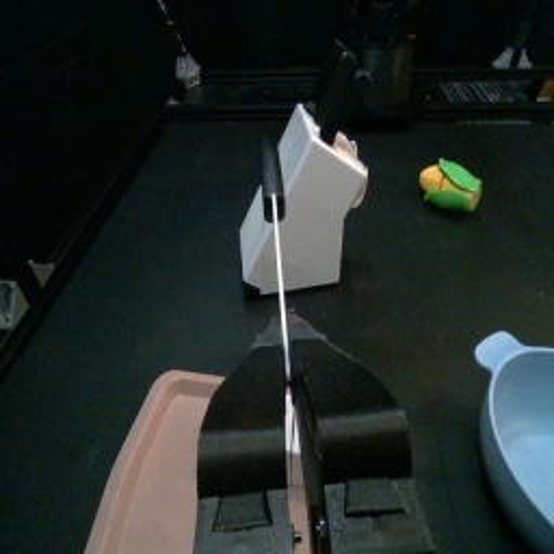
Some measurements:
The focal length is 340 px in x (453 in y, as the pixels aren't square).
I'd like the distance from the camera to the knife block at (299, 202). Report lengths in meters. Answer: Roughly 0.318m
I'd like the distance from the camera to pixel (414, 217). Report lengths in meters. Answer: Roughly 0.448m
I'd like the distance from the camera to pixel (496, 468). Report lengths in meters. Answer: Roughly 0.218m
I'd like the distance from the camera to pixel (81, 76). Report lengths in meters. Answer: Roughly 0.447m
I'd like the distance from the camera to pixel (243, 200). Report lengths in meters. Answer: Roughly 0.488m
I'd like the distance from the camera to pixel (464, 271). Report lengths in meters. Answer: Roughly 0.384m
